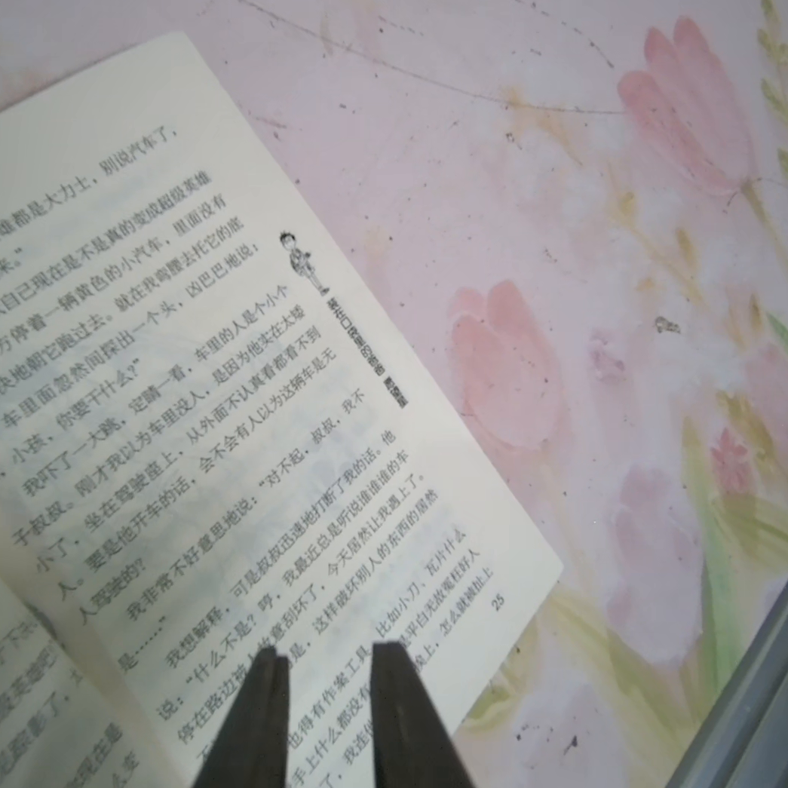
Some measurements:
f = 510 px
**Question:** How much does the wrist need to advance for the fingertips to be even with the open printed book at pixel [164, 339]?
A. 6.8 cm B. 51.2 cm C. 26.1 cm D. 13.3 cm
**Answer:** A

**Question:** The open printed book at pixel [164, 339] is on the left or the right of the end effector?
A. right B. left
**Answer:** B

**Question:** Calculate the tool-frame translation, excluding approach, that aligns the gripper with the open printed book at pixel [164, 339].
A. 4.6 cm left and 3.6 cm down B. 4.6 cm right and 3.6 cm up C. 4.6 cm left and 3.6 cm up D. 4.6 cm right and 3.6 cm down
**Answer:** C

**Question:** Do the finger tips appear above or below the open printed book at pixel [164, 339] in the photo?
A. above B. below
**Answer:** B

